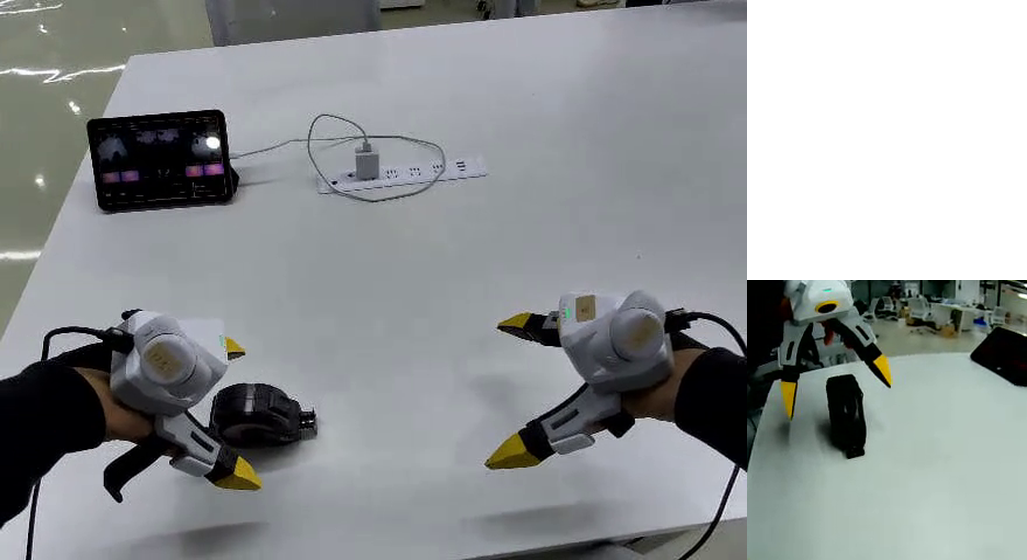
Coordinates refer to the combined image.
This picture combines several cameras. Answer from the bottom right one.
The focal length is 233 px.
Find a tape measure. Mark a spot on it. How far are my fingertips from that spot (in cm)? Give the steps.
Where the fingertips would meet: pixel (900, 558), depth ≈ 12.5 cm
Tape measure: pixel (845, 414), depth ≈ 28.9 cm
Ahead = object depth - fingertip depth = 28.9 - 12.5 = 16.4 cm
Right of the fingertips ≈ -6.5 cm
Down from the fingertips ≈ -11.0 cm
Straight-line distance = sqrt(ahead^2 + right^2 + down^2) = sqrt(16.4^2 + (-6.5)^2 + (-11.0)^2) = 20.8 cm
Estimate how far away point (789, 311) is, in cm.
24.3
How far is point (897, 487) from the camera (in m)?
0.255
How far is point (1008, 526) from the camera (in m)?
0.209
